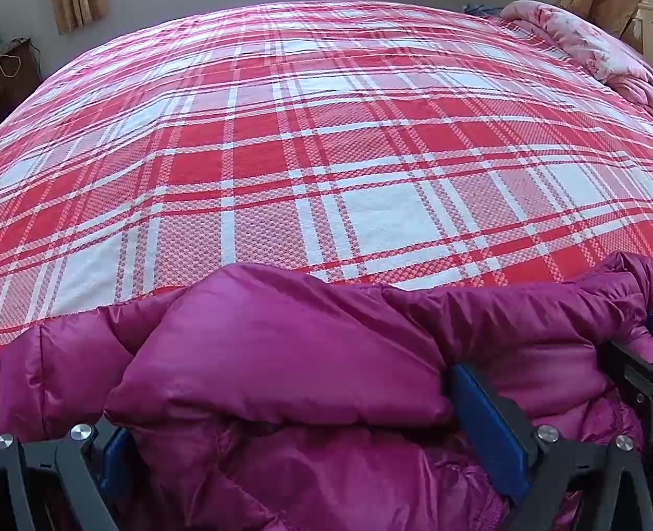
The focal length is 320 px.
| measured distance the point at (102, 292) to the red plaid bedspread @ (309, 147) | 5.8in |
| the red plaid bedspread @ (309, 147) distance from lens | 7.6in |
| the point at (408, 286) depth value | 5.3in |
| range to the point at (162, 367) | 2.8in |
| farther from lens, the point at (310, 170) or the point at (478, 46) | the point at (478, 46) |
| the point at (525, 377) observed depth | 3.8in |
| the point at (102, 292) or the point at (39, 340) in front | the point at (39, 340) |
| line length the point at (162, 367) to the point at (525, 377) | 4.6in |
